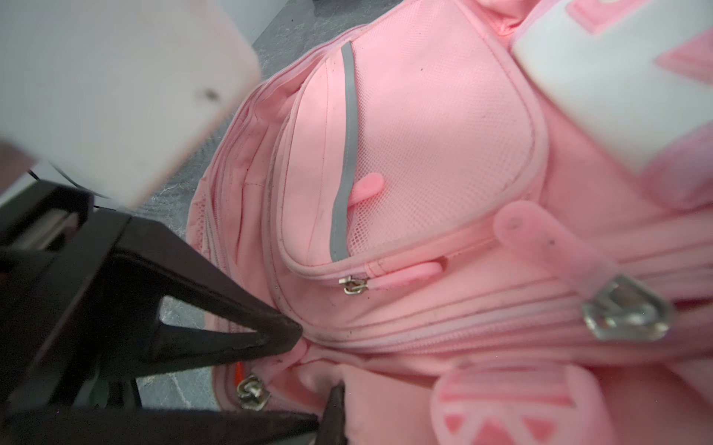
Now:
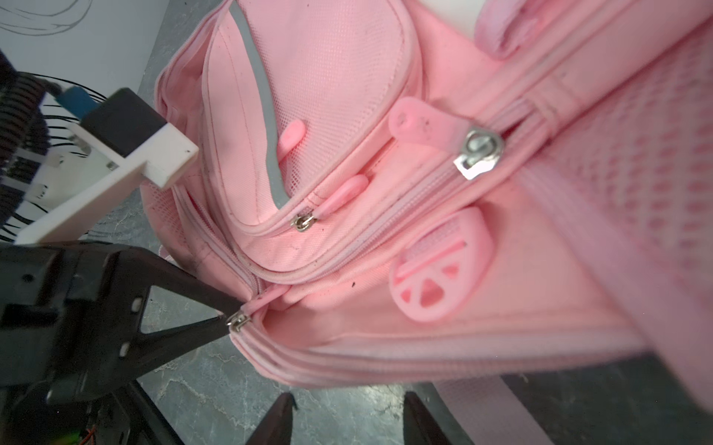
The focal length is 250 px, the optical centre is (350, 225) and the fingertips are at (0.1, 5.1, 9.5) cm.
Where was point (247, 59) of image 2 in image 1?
[344, 96]
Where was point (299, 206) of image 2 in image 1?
[356, 269]
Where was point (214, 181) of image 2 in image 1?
[275, 199]
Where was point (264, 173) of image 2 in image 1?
[328, 215]
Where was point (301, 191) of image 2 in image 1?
[364, 255]
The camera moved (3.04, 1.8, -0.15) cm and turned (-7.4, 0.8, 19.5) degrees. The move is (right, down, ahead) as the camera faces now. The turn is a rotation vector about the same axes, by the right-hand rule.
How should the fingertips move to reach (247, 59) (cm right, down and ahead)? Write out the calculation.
Match in image 1: (344, 96)
Lens distortion: small
Corrected for the turn = (344, 96) rotated by (7.4, -0.8, -19.5) degrees = (288, 63)
Parallax in x = 288 − 247 = 41 px
Pixels from centre = 288 − 350 = -62 px
Depth = (focal length × move right − pixels from centre × move ahead) ÷ parallax = (250 × 3.04 − (-62) × (-0.15)) ÷ 41 = (760 − 9.3) ÷ 41 = 750.7 ÷ 41 = 18.3 cm
Right of the camera ≈ -7.6 cm
Down from the camera ≈ -11.4 cm
From the fingertips = (right, down, depth) − fingertips = (-7.6, -11.4, 18.3) − (0.1, 5.1, 9.5) = (-7.7, -16.5, 8.8) cm
Is that point where the fingertips would close? no
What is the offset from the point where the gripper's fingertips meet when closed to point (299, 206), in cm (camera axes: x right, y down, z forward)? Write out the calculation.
Match in image 1: (356, 269)
Lens distortion: small
Corrected for the turn = (356, 269) rotated by (7.4, -0.8, -19.5) degrees = (361, 233)
Parallax in x = 361 − 299 = 62 px
Pixels from centre = 361 − 350 = 11 px
Depth = (focal length × move right − pixels from centre × move ahead) ÷ parallax = (250 × 3.04 − 11 × (-0.15)) ÷ 62 = (760 − (-1.65)) ÷ 62 = 761.65 ÷ 62 = 12.3 cm
Right of the camera = (x − centre x) × depth ÷ focal length = (299 − 350) × 12.3 ÷ 250 = -2.5 cm
Down from the camera = (y − centre y) × depth ÷ focal length = (206 − 225) × 12.3 ÷ 250 = -0.9 cm
From the fingertips = (right, down, depth) − fingertips = (-2.5, -0.9, 12.3) − (0.1, 5.1, 9.5) = (-2.6, -6.0, 2.8) cm
Is that point where the fingertips would close? no
